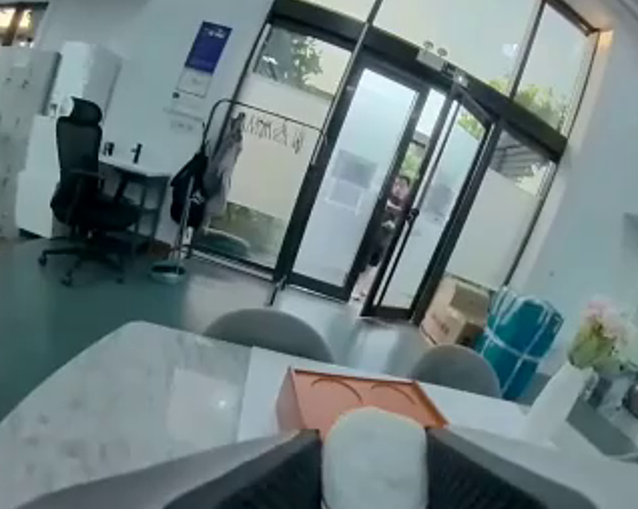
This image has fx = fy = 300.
What is the distance between the camera and the orange box at (356, 397) in m? Answer: About 0.41 m
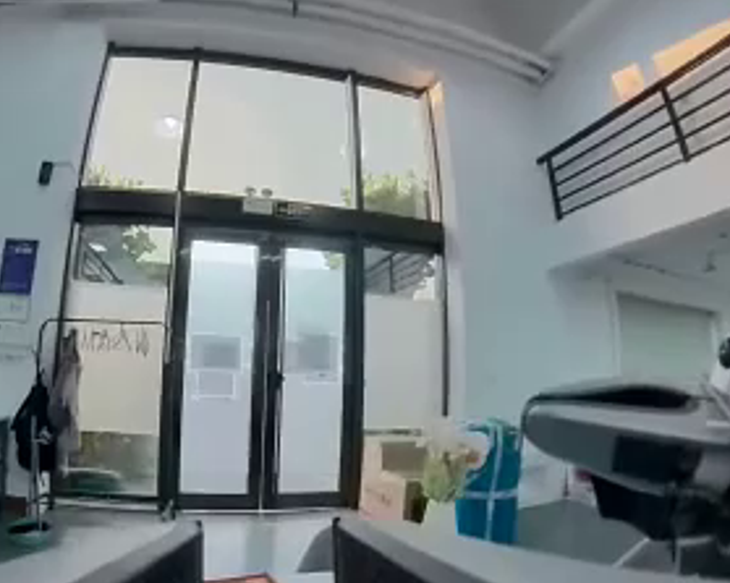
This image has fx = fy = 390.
What is the distance between the camera and point (388, 173) in m? Answer: About 3.76 m
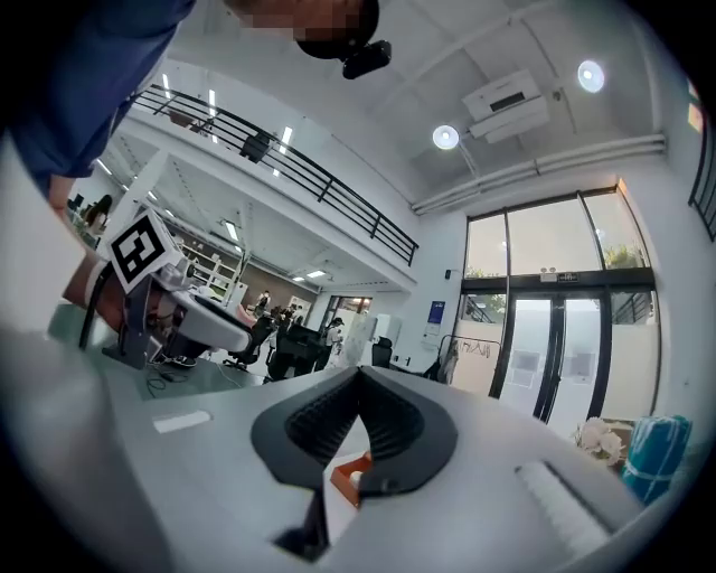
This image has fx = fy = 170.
What is the distance between the camera and point (331, 196) in m? Answer: About 2.81 m
